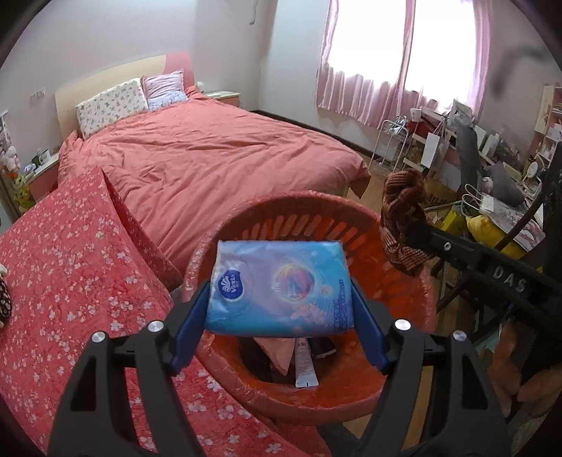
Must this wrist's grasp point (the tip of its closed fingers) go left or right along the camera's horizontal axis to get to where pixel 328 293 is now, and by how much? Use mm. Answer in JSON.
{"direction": "right", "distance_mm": 23}

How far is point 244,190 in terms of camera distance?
0.691 m

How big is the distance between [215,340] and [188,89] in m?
2.370

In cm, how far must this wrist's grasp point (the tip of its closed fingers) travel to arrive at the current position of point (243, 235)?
15.5

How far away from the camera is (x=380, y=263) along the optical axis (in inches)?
10.78

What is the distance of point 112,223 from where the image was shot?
21.3 centimetres

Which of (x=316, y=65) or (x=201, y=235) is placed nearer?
(x=201, y=235)

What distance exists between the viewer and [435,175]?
4.552ft

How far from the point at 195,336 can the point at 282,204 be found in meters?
0.226

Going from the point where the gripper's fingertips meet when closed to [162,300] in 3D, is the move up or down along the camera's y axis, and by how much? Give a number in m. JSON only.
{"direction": "down", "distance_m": 0.032}

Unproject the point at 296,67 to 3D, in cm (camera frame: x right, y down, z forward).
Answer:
(19.8, -199.4, 209.9)

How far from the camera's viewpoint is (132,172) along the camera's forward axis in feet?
2.395

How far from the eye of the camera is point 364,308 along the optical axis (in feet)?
0.278

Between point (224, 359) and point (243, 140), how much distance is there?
1.032 metres

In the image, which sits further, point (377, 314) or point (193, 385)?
point (193, 385)

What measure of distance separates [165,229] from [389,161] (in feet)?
7.089

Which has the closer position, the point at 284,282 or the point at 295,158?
the point at 284,282

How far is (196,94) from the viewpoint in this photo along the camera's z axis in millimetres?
1726

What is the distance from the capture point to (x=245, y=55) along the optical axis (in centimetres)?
207.3

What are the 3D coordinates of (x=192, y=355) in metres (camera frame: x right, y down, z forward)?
(-0.036, 0.051, 0.073)

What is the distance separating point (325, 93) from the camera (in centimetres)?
204.0

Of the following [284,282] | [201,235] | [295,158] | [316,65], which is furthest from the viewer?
[316,65]

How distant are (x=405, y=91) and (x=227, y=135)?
5.572 feet

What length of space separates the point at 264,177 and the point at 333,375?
647 millimetres

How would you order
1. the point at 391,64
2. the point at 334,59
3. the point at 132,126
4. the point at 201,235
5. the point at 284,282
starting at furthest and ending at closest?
the point at 334,59, the point at 391,64, the point at 132,126, the point at 201,235, the point at 284,282

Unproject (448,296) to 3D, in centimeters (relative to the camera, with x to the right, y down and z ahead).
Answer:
(76.5, 30.3, 72.9)

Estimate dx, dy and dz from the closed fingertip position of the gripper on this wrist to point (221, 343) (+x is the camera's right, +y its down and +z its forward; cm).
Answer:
(-5.0, 6.2, 3.3)
